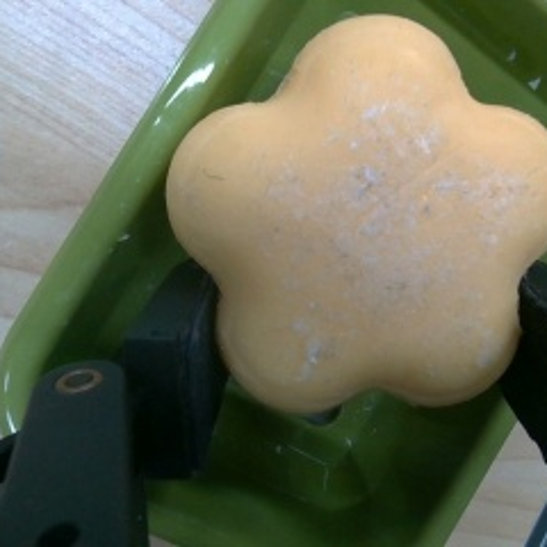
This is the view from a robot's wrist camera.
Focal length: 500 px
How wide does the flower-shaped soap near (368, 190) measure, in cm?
6.0

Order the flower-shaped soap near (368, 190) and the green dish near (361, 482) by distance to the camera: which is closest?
flower-shaped soap

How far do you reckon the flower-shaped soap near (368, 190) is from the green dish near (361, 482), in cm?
8.2

